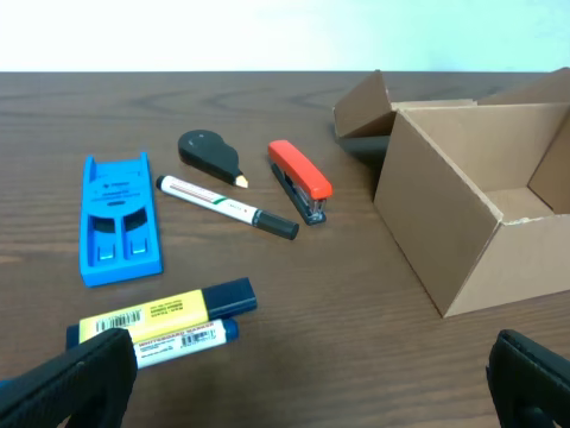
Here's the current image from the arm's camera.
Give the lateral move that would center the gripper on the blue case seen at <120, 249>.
left: 13.6 centimeters
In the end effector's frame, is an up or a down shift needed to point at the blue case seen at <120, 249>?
down
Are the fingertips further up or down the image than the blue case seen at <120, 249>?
down
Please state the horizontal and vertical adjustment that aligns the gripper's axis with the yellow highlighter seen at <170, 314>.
left: 8.8 centimeters, down: 9.3 centimeters
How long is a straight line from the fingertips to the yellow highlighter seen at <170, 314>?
approx. 17.6 centimeters
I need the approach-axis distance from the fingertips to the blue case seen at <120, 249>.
approx. 16.7 centimeters
